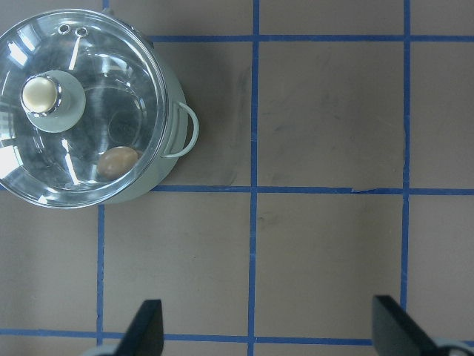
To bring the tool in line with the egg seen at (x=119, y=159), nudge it left.
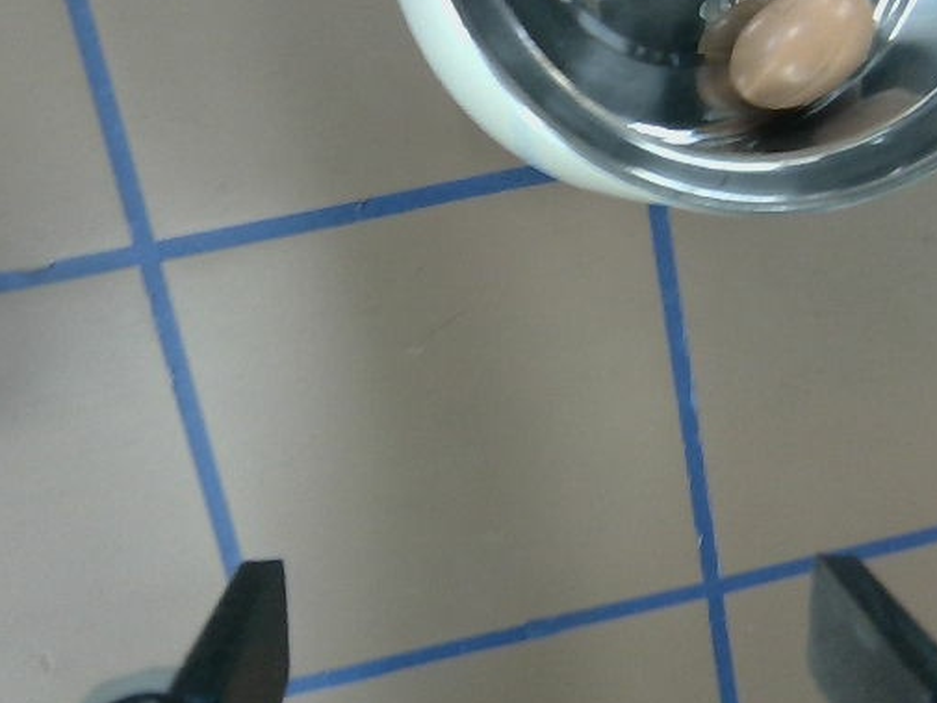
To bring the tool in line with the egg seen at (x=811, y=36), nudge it right.
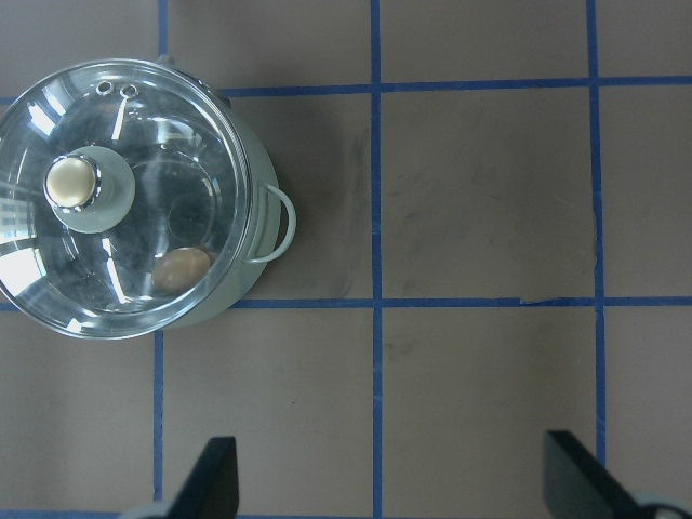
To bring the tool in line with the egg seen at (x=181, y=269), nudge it left.
